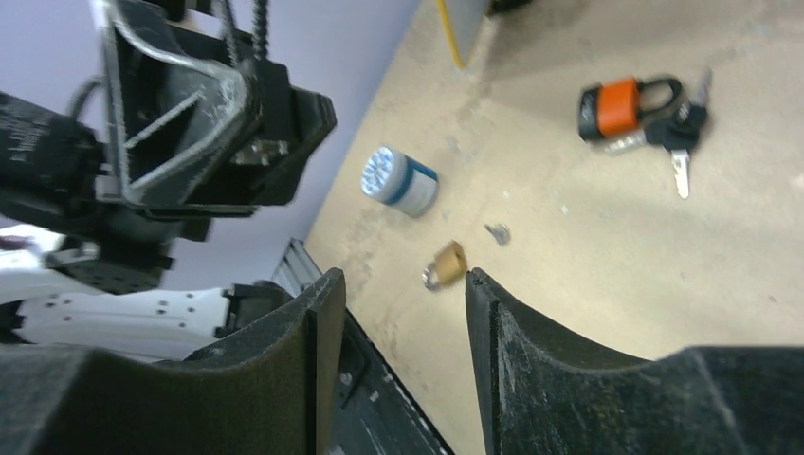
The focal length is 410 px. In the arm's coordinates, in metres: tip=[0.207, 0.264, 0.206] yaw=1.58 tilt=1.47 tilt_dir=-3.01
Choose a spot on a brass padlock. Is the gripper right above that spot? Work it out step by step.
Brass padlock: pixel (447, 267)
Going straight down, the gripper lands at: (650, 358)
Error right in the image ≈ -0.164 m
Error up in the image ≈ 0.119 m
Image right, in the arm's axes = (cos(yaw), sin(yaw)) = (cos(1.58), sin(1.58)) = (-0.009, 1.000)
Image up, in the arm's axes = (-sin(yaw), cos(yaw)) = (-1.000, -0.009)
Move = error right * image right + error up * image up = -0.164 * (-0.009, 1.000) + 0.119 * (-1.000, -0.009) = (-0.118, -0.165) m
Target = tip + move = (0.207, 0.264) + (-0.118, -0.165) = (0.089, 0.099) m
Length of the move = sqrt((-0.118)^2 + (-0.165)^2) = 0.203 m
Lined up (within 0.02 m)? 0.203 >= 0.02, so no
